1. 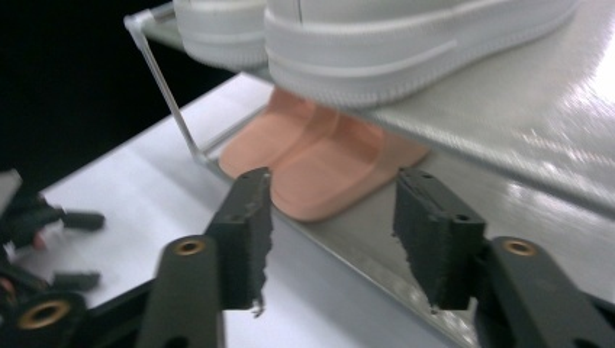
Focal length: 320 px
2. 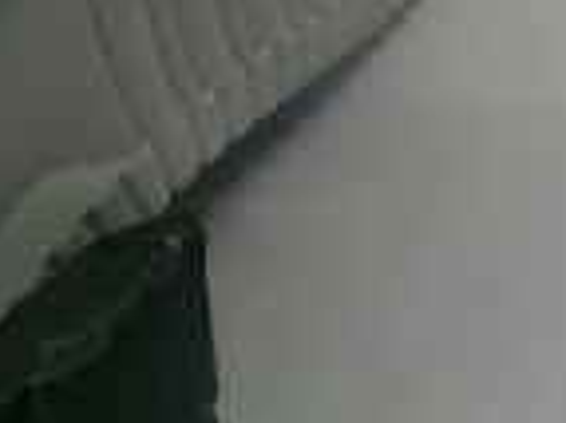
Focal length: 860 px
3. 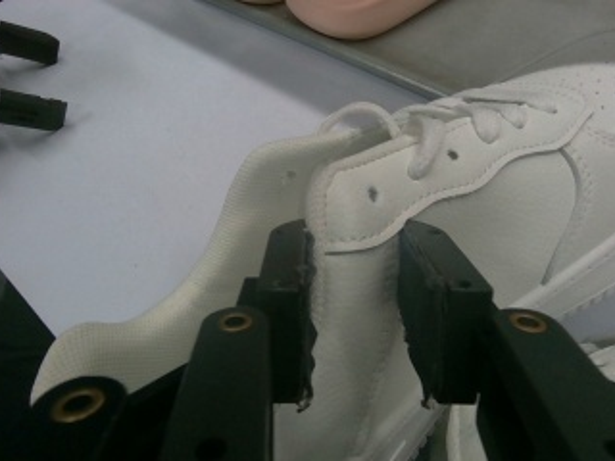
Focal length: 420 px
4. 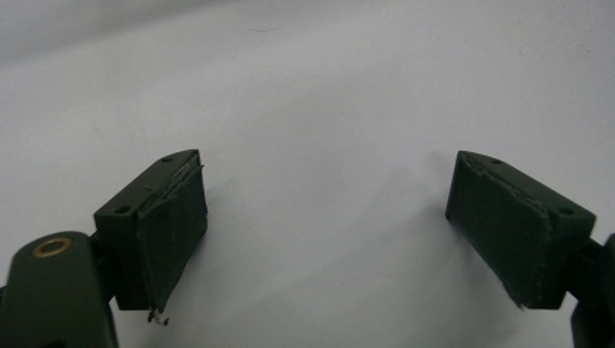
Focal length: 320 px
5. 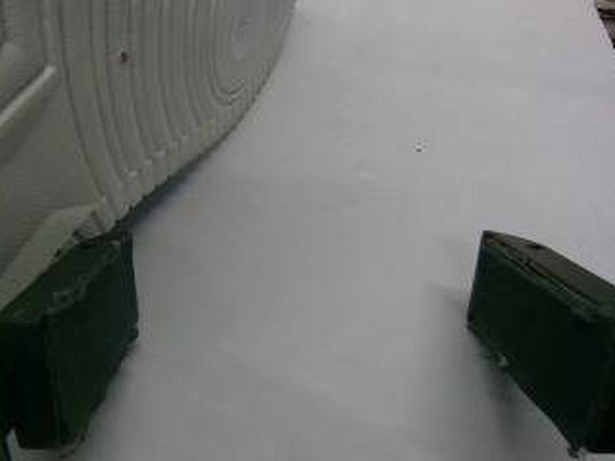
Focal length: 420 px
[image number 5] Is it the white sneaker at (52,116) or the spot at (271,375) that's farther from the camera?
spot at (271,375)
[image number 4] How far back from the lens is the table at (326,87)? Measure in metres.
0.130
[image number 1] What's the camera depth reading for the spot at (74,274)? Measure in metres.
0.305
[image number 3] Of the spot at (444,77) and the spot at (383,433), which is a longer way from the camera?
spot at (444,77)
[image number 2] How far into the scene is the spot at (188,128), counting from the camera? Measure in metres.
0.106
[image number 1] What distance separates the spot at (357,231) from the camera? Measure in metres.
0.328
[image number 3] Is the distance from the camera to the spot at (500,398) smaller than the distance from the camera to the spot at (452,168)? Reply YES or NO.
YES.
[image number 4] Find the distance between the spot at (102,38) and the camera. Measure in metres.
0.141
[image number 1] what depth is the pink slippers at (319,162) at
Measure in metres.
0.360
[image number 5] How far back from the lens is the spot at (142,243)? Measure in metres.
0.107
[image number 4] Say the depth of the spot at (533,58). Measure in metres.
0.139
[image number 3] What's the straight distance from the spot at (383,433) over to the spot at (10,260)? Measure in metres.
0.254
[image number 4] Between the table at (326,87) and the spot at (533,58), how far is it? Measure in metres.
0.094
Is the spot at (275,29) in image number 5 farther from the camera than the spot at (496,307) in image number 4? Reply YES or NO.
YES.
